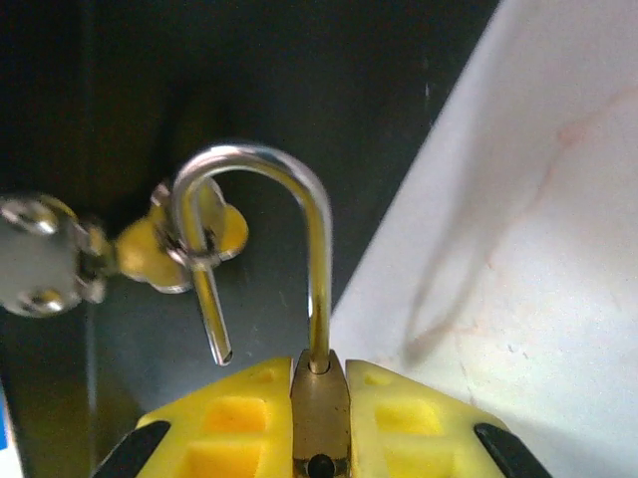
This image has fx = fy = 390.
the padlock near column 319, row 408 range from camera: 7.8 centimetres
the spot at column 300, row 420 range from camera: 7.7 centimetres
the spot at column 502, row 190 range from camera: 7.9 centimetres
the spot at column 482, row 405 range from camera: 8.9 centimetres
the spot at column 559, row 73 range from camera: 6.8 centimetres
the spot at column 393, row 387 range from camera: 7.6 centimetres
